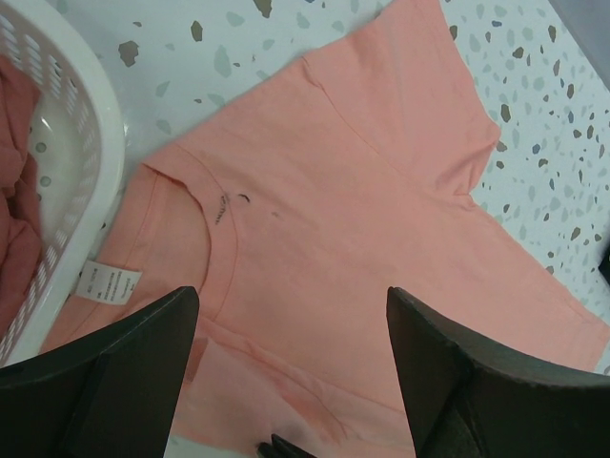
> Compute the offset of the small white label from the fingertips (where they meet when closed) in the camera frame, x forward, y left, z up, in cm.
(9.9, 13.0, -1.0)
